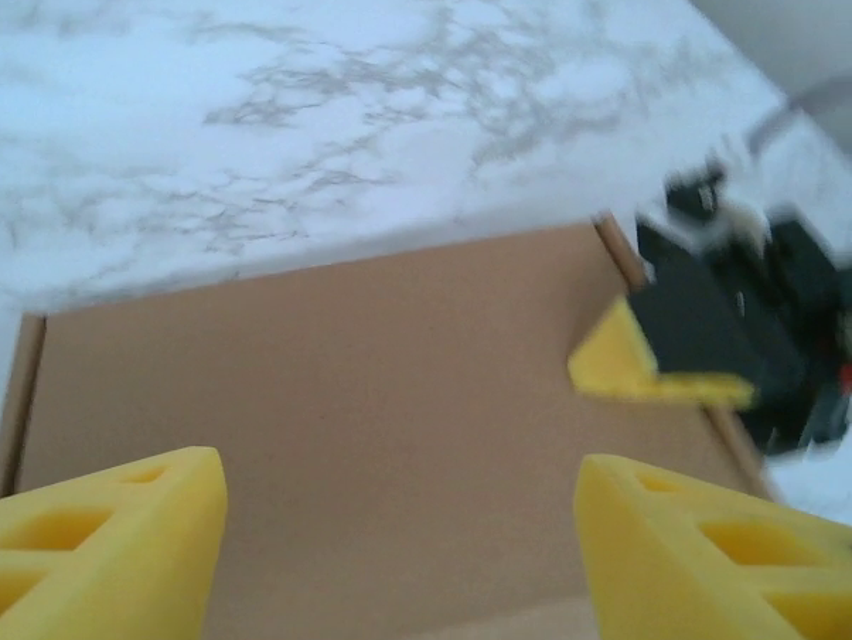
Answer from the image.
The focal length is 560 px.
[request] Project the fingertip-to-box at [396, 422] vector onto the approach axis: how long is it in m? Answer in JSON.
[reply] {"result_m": 0.111}
